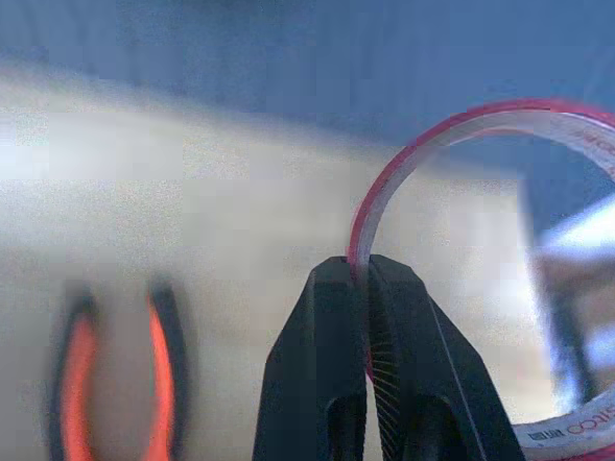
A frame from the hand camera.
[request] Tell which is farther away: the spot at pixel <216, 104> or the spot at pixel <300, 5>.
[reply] the spot at pixel <216, 104>
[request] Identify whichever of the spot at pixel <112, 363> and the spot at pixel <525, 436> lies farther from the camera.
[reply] the spot at pixel <112, 363>
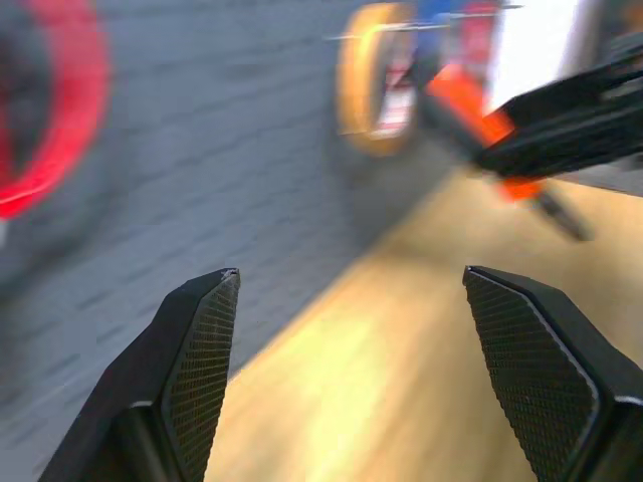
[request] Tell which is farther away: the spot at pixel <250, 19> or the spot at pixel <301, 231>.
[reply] the spot at pixel <301, 231>
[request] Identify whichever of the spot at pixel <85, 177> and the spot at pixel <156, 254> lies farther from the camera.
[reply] the spot at pixel <156, 254>
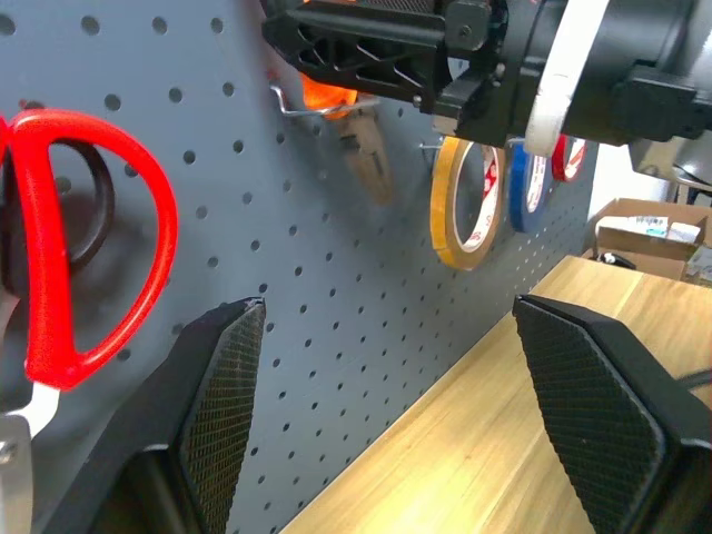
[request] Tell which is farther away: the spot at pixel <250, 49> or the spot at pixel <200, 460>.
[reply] the spot at pixel <250, 49>
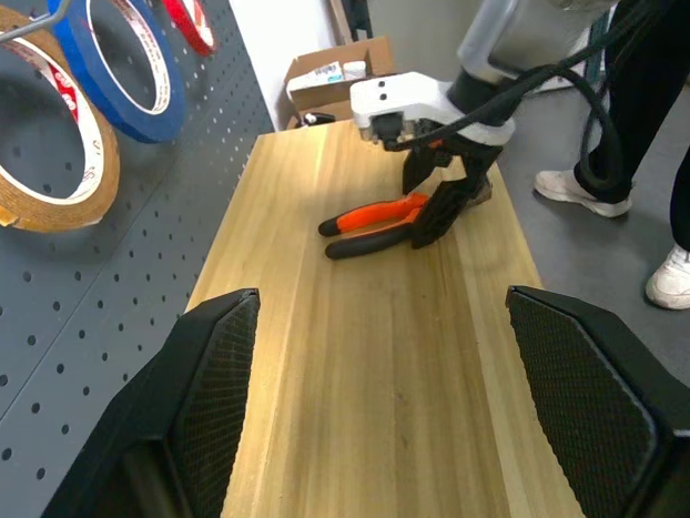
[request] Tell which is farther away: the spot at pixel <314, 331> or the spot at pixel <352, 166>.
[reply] the spot at pixel <352, 166>
